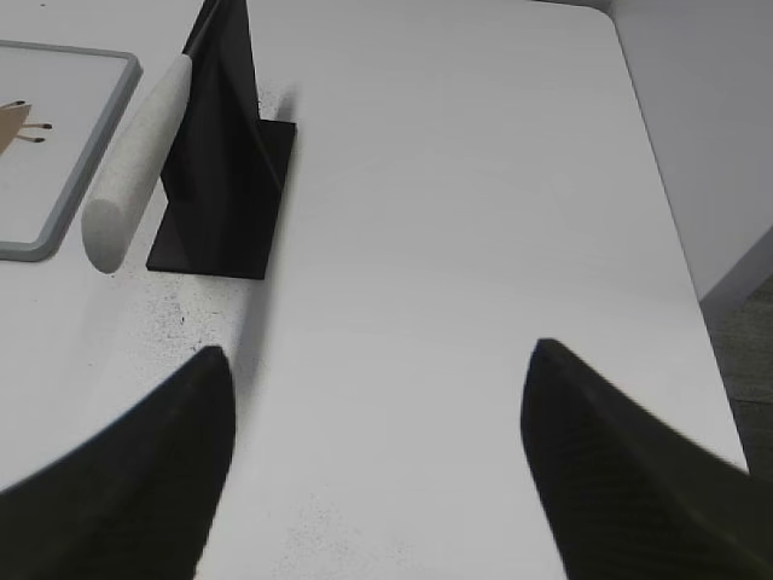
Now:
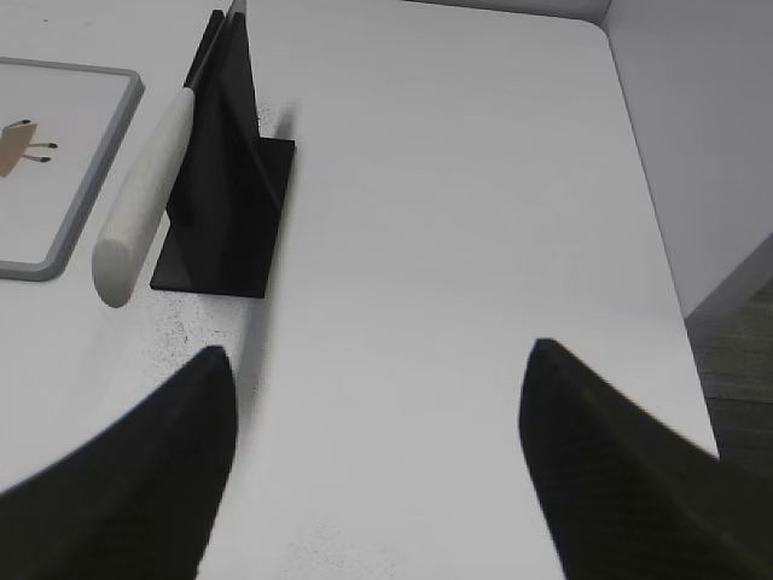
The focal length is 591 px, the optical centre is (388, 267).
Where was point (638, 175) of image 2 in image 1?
[648, 158]
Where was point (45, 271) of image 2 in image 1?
[37, 251]
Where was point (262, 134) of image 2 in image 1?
[263, 116]
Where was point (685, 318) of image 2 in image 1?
[700, 300]
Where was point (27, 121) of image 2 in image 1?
[21, 102]
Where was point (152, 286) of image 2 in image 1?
[149, 267]
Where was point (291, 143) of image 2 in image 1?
[292, 125]
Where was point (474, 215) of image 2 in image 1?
[480, 197]
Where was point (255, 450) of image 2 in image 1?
[254, 433]
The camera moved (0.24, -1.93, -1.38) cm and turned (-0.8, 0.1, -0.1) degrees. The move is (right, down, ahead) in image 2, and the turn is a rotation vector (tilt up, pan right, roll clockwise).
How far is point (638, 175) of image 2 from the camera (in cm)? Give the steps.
Same point in image 1: (648, 158)
Lens distortion: small
Corrected for the turn = (648, 158) rotated by (0.8, -0.1, 0.1) degrees = (648, 150)
Shift in y = 150 - 175 = -25 px
Pixels from centre = 150 - 267 = -117 px
Depth = (focal length * move down - pixels from centre * move ahead) / shift = (591 * (-1.93) - (-117) * (-1.38)) / (-25) = (-1140.63 - 161.46) / (-25) = -1302.09 / (-25) = 52.1 cm
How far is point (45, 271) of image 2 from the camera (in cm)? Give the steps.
Same point in image 1: (37, 251)
Lens distortion: small
Corrected for the turn = (37, 251) rotated by (0.8, -0.1, 0.1) degrees = (35, 242)
Shift in y = 242 - 271 = -29 px
Pixels from centre = 242 - 267 = -25 px
Depth = (focal length * move down - pixels from centre * move ahead) / shift = (591 * (-1.93) - (-25) * (-1.38)) / (-29) = (-1140.63 - 34.5) / (-29) = -1175.13 / (-29) = 40.5 cm
